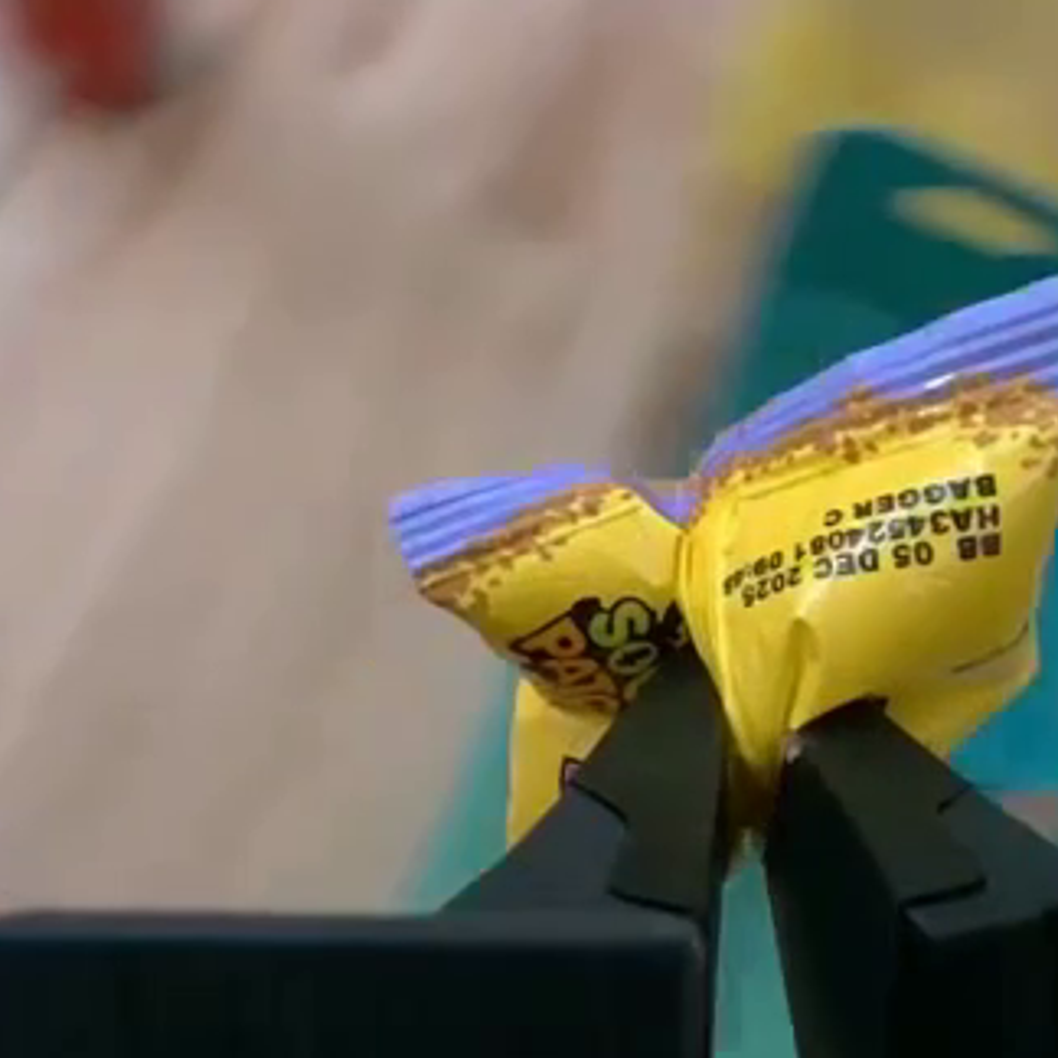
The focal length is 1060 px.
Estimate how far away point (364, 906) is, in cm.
30.0
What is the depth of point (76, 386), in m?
0.34
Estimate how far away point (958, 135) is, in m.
0.48
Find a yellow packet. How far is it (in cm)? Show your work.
Position in the image: (873, 527)
Endpoints: (845, 361), (974, 731)
Apparent size = sqrt((974 - 845)**2 + (731 - 361)**2) = 392 px
True size ~ 3.8 cm
Distance = focal length * true size / apparent size = 1060 * 3.8 / 392 = 10.3 cm
